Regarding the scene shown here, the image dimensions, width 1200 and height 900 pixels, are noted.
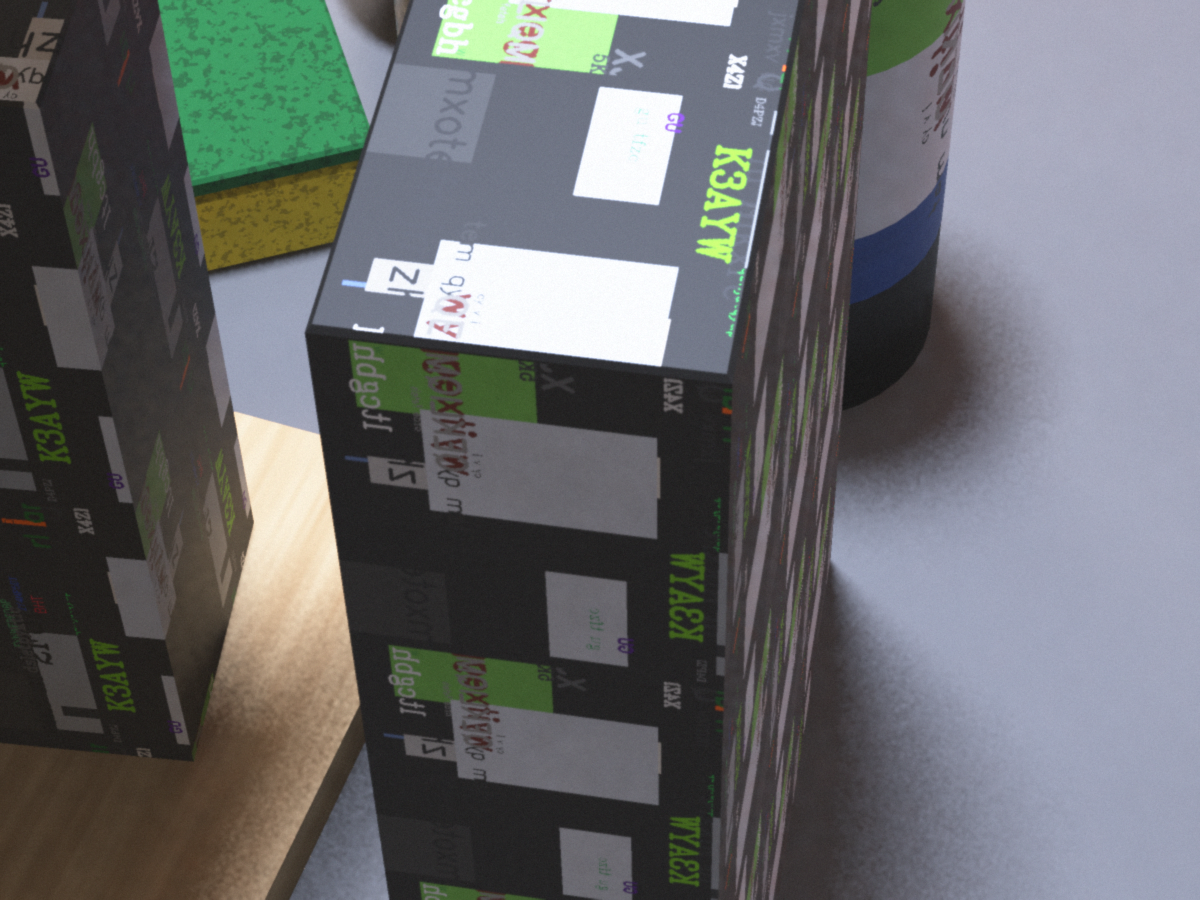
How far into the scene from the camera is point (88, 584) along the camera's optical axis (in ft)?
1.92

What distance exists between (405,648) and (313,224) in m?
0.38

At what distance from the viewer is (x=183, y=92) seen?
0.74 meters

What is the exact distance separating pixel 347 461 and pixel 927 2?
303mm

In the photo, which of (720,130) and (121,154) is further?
(121,154)

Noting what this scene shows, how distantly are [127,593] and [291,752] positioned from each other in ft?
0.23

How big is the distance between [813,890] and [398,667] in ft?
0.87

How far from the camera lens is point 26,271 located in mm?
512

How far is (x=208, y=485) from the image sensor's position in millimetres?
626

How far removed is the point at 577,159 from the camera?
0.35m

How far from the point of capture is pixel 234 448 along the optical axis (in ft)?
2.13

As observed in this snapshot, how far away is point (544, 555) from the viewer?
0.36m

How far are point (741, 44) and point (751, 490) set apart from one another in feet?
0.20

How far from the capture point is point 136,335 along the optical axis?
0.55 metres

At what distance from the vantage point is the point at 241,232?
0.74m

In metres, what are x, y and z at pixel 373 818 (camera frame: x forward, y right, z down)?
(0.644, -0.051, 0.083)

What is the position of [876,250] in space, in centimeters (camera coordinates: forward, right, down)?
(67.4, 6.5, -4.7)

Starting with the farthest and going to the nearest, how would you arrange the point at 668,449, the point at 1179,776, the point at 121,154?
1. the point at 1179,776
2. the point at 121,154
3. the point at 668,449

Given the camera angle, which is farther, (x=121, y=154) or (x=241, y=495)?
(x=241, y=495)

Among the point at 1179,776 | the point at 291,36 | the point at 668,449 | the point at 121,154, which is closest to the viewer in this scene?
the point at 668,449

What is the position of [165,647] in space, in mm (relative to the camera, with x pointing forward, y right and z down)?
(601, -91, 41)

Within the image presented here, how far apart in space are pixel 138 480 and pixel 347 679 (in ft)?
0.33

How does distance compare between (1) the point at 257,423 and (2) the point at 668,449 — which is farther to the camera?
(1) the point at 257,423
